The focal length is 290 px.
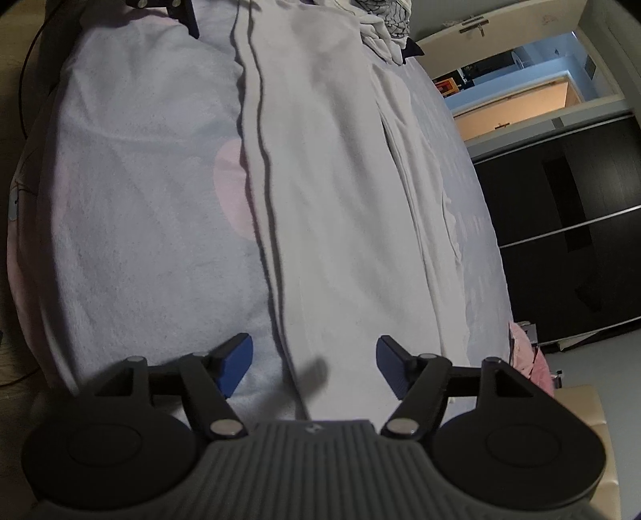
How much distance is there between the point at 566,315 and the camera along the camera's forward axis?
6.179 ft

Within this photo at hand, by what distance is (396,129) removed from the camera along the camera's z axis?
0.381 meters

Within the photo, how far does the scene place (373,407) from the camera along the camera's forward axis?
205 millimetres

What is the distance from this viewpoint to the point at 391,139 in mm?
342

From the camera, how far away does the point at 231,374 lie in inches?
3.93

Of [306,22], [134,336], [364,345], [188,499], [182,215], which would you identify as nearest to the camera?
[188,499]

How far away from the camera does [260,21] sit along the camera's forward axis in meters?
0.199

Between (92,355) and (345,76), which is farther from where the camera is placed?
(345,76)

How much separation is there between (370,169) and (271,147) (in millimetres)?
134

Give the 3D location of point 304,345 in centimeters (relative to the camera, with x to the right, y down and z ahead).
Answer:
(-0.6, 4.1, 16.6)

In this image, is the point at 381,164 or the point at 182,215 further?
the point at 381,164

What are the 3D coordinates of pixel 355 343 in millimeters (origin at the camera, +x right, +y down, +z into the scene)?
(28, 49, 203)

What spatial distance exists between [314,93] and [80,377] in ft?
0.863

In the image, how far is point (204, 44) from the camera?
6.02 inches

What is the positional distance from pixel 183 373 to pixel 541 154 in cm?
284.8

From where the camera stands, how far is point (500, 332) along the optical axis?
2.864 feet

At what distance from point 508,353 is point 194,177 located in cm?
126.6

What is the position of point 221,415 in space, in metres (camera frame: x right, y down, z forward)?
(-0.021, 0.033, 0.061)

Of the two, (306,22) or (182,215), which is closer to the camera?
(182,215)

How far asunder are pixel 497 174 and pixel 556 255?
0.865 m

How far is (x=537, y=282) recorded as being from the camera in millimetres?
2038

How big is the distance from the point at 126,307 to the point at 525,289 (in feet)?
8.987

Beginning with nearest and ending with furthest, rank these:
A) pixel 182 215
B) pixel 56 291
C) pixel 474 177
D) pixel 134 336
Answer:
1. pixel 56 291
2. pixel 134 336
3. pixel 182 215
4. pixel 474 177
